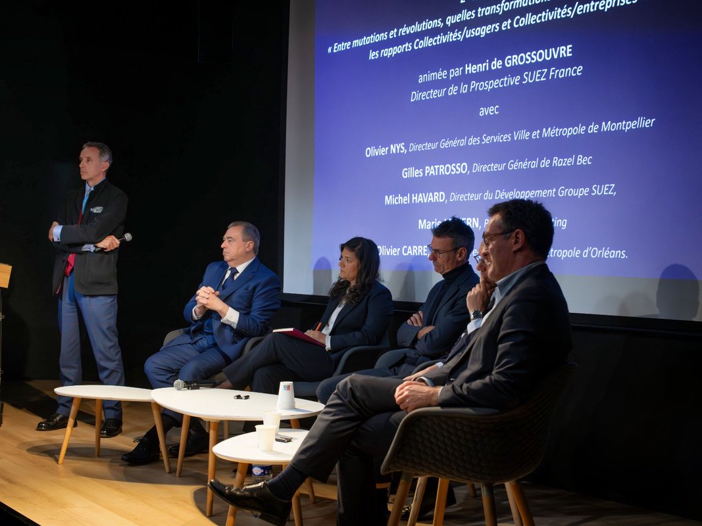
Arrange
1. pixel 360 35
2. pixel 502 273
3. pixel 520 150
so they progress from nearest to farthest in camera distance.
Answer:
1. pixel 502 273
2. pixel 520 150
3. pixel 360 35

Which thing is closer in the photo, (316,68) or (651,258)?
(651,258)

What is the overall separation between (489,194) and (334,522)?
1.99 m

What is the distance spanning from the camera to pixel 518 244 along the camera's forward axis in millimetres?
2689

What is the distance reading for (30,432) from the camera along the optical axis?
486 centimetres

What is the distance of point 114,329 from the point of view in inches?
197

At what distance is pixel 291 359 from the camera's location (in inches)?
168

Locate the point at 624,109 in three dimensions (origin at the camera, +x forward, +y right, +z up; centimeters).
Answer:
(383, 129, 73)

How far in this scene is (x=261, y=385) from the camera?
4291 millimetres

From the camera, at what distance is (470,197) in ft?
14.8

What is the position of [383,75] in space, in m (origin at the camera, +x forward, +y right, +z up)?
(5.09, 0.20, 1.17)

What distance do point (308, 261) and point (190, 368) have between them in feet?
4.55

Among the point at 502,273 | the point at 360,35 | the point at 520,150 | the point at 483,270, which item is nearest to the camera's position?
the point at 502,273

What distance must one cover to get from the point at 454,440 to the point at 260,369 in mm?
2010

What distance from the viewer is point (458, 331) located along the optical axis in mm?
3832

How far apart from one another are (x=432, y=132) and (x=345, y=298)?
3.62ft

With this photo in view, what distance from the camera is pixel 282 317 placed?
5.84m

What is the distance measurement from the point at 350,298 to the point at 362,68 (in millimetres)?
1617

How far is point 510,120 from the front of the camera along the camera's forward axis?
434cm

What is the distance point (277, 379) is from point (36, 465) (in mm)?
1267

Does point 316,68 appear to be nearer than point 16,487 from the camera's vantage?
No

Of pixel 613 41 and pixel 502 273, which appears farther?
pixel 613 41

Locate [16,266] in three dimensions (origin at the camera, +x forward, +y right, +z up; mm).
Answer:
(6821, -2808, -30)
